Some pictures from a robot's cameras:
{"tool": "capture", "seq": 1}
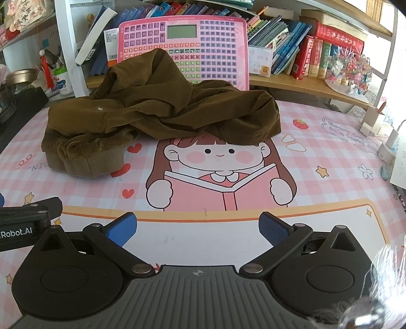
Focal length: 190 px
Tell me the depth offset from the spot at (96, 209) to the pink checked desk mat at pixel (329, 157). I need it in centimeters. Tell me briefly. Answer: By about 7.2 cm.
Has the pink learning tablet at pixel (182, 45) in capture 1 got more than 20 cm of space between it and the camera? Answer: Yes
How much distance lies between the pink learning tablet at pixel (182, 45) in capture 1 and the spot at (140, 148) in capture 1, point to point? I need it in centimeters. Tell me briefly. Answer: 27.0 cm or so.
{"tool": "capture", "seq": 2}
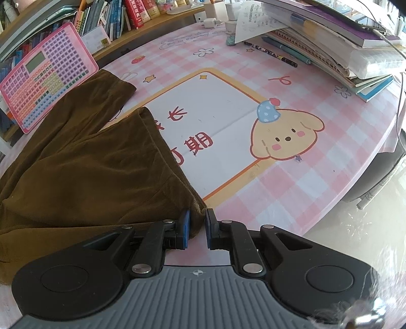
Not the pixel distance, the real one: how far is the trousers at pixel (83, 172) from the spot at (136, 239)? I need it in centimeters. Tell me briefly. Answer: 15.0 cm or so.
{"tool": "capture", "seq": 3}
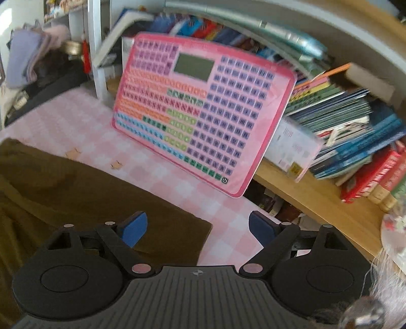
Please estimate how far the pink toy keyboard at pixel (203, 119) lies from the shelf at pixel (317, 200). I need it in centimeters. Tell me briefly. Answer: Approximately 23.0 cm.
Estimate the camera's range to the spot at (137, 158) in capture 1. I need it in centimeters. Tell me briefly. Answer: 28.1 cm or so.
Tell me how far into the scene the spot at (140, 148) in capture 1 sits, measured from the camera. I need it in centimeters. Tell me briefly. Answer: It's roughly 29.7 cm from the lens.
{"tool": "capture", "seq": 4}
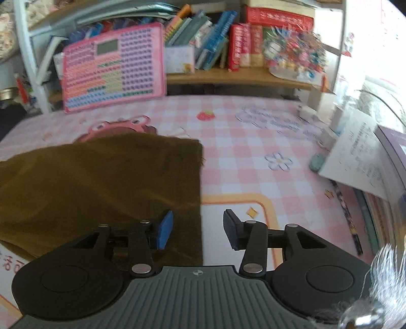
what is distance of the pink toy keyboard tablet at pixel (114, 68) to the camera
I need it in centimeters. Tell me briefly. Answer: 41.4 cm, roughly.
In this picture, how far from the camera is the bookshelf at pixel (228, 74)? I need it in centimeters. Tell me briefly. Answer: Estimated at 46.7 cm.
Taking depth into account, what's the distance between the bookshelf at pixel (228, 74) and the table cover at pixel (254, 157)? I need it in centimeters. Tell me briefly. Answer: Roughly 30.5 cm in a straight line.
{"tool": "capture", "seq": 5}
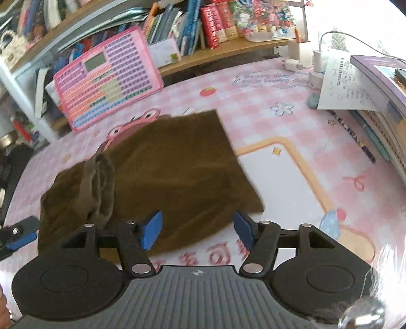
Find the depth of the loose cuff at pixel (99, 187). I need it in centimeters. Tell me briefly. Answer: Somewhere near 24.4 cm.
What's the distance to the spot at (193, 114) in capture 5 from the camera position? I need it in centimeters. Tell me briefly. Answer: It's about 28.2 cm away.
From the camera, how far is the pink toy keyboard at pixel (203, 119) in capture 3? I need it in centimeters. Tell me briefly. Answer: Its depth is about 28.7 cm.
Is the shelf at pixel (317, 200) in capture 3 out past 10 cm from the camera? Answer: Yes
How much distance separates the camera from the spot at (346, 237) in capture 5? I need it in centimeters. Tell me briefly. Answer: About 15.2 cm.
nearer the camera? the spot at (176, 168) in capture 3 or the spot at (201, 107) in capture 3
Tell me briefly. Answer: The spot at (201, 107) in capture 3.
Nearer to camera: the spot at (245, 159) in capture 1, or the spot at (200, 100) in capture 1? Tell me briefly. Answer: That would be the spot at (245, 159) in capture 1.
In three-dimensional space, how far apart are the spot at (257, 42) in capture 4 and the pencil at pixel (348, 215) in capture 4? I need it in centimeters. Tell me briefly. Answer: Estimated: 52.1 cm.
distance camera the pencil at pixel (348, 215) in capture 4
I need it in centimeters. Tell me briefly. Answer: That's 19.2 cm.
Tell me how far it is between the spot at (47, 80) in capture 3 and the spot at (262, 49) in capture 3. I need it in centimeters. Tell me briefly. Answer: Straight line: 65.8 cm.
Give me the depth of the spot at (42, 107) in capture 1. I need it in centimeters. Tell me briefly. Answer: Around 46.2 cm.
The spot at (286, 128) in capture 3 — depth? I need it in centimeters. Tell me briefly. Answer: 25.9 cm from the camera.
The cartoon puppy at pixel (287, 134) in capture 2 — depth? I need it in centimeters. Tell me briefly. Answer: It's roughly 19.4 cm from the lens.
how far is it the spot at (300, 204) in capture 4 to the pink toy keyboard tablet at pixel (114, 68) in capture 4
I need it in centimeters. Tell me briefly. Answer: I'd say 50.9 cm.
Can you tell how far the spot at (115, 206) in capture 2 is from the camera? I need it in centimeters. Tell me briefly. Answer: About 17.3 cm from the camera.
